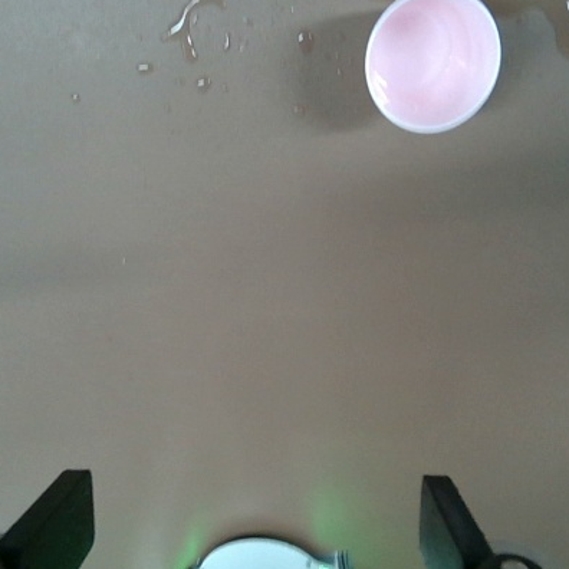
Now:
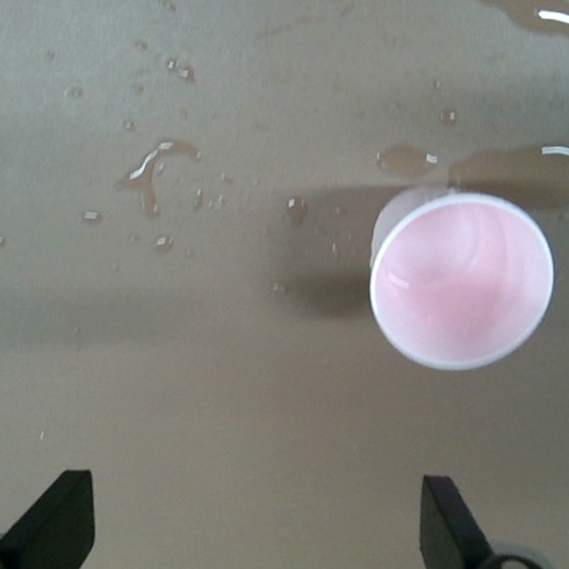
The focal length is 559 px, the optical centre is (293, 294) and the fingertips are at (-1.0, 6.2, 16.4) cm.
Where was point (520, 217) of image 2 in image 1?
[472, 1]
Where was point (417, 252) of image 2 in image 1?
[397, 51]
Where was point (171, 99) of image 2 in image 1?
out of view
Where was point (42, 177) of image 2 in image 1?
[103, 38]
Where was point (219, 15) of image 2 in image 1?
out of view
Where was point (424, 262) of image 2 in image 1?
[405, 61]
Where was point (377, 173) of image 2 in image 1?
[366, 1]
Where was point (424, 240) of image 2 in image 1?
[400, 39]
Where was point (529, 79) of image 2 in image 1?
out of view
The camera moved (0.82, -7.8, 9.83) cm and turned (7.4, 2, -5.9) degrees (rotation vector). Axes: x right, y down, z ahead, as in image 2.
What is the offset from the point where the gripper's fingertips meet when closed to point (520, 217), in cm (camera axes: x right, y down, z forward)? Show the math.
Match in image 1: (472, 1)
Lens distortion: small
Without the rotation = (472, 1) rotated by (-7.4, -2, 5.9) degrees = (465, 107)
Disparity in y = 107 - 217 = -110 px
Pixels from centre = 107 - 294 = -187 px
Depth = (focal length · move down - pixels from centre · move ahead) / disparity = (559 · (-7.8) - (-187) · 9.83) / (-110) = (-4360.2 - (-1838.21)) / (-110) = -2521.99 / (-110) = 22.9 cm
Right of the camera = (x - centre x) · depth / focal length = (520 - 293) · 22.9 / 559 = 9.3 cm
Down from the camera = (y - centre y) · depth / focal length = (217 - 294) · 22.9 / 559 = -3.2 cm
From the fingertips = (right, down, depth) - fingertips = (9.3, -3.2, 22.9) - (-1.0, 6.2, 16.4) = (10.3, -9.4, 6.5) cm
Between the fingers? no
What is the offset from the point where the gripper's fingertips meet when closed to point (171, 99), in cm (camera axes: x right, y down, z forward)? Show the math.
Match in image 1: out of view, so can't triangulate
Estimated depth ≈ 29.1 cm
Right of the camera = (x - centre x) · depth / focal length = (171 - 293) · 29.1 / 559 = -6.4 cm
Down from the camera = (y - centre y) · depth / focal length = (99 - 294) · 29.1 / 559 = -10.2 cm
From the fingertips = (right, down, depth) - fingertips = (-6.4, -10.2, 29.1) - (-1.0, 6.2, 16.4) = (-5.4, -16.4, 12.7) cm
Between the fingers? no
